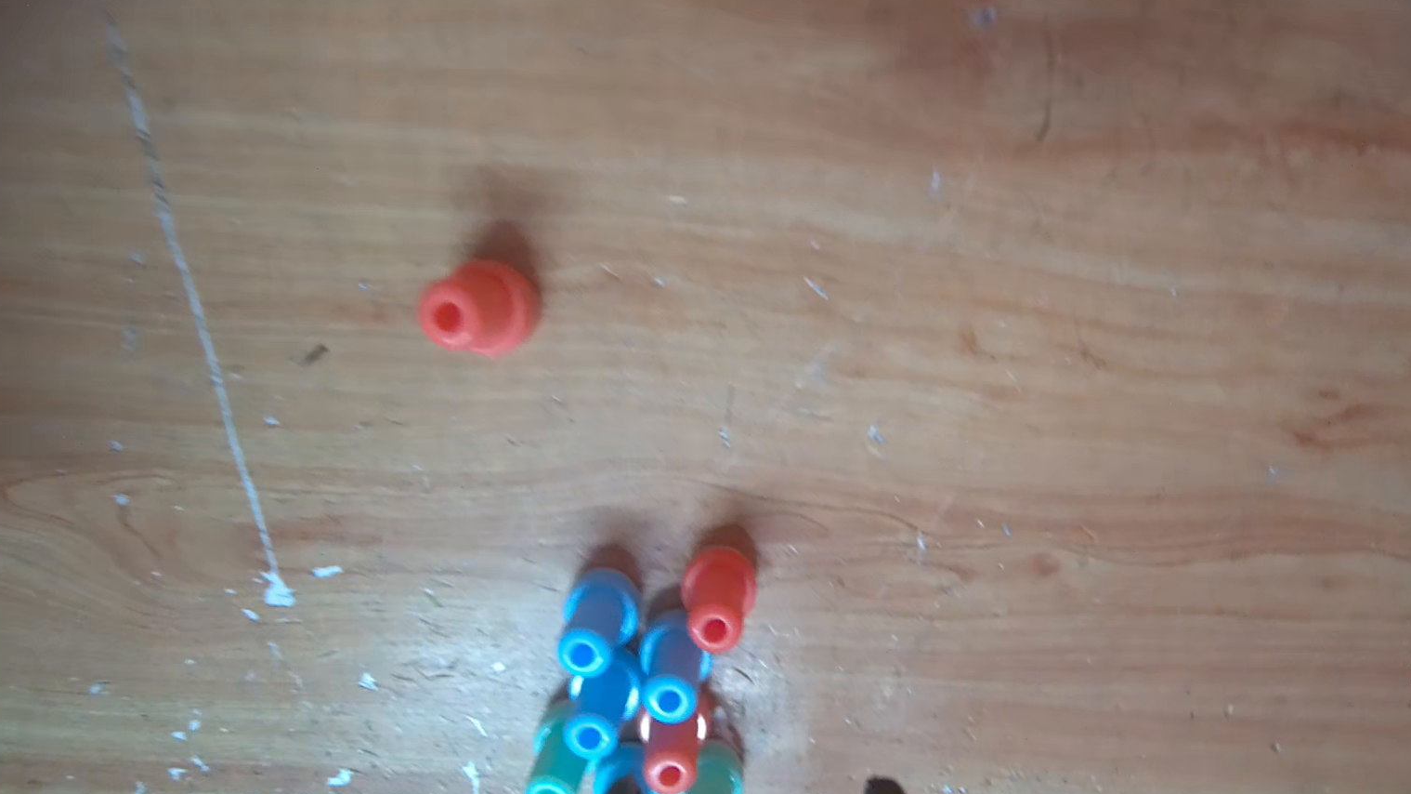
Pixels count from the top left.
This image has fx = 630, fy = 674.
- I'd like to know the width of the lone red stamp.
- 3.5 centimeters
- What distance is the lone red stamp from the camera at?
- 16.8 centimeters
